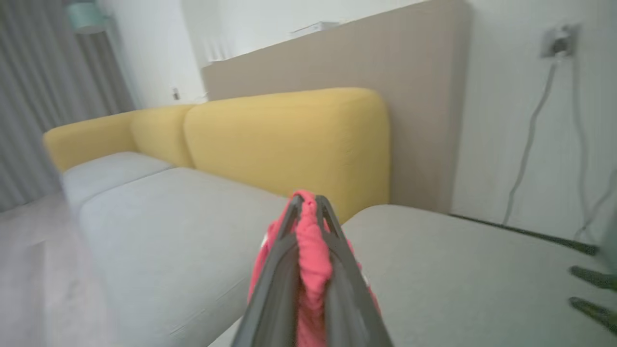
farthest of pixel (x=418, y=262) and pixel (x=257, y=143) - pixel (x=257, y=143)
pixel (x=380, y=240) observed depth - 21.2 in
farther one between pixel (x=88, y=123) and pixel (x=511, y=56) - pixel (x=88, y=123)
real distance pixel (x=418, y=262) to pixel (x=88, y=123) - 109.3 in
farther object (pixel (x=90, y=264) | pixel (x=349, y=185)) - pixel (x=90, y=264)
